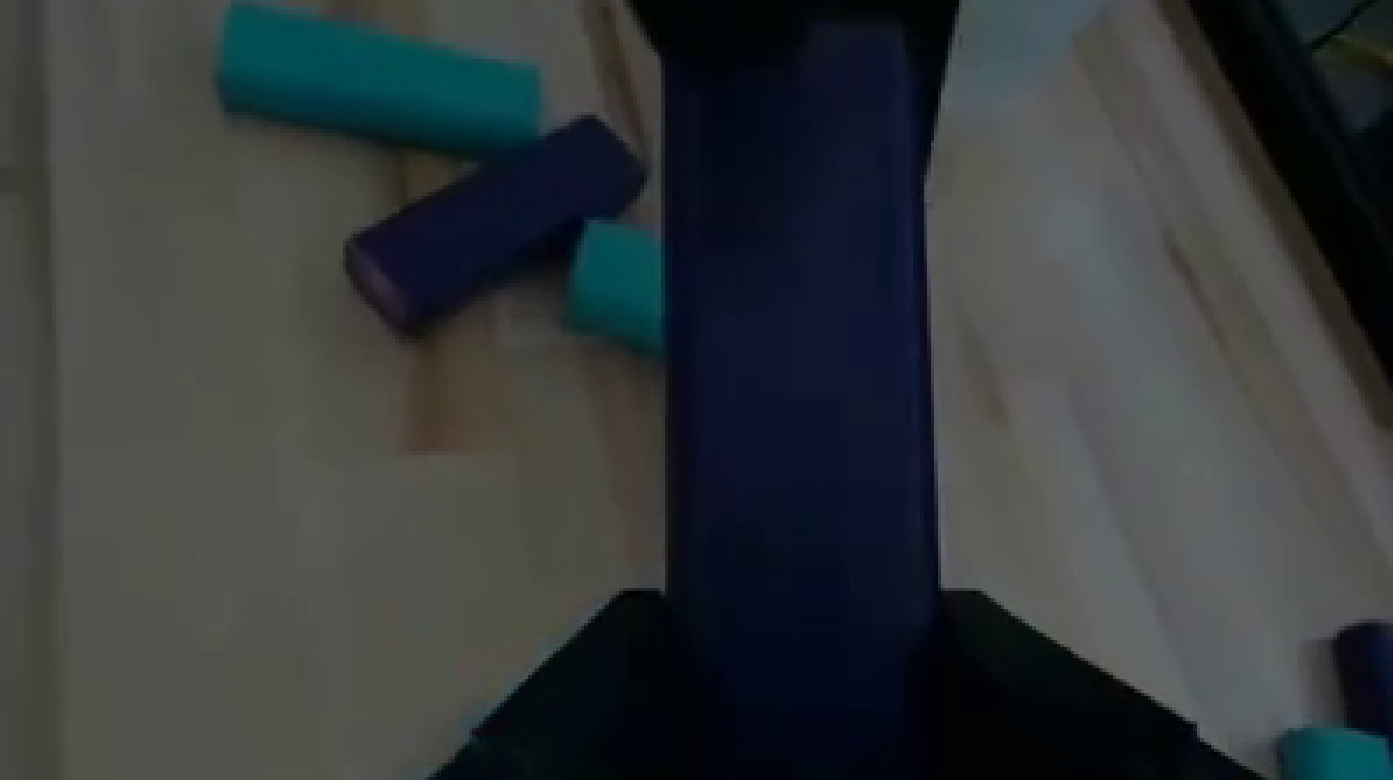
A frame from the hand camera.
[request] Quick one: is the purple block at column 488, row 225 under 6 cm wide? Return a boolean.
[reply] True
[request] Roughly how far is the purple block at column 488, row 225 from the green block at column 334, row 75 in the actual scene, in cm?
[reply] About 5.4 cm
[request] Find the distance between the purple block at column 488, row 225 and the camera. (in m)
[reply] About 0.265 m
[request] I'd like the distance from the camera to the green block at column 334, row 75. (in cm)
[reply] About 27.2 cm
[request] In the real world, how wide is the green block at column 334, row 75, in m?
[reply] About 0.026 m
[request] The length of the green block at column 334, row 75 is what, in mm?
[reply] About 76 mm
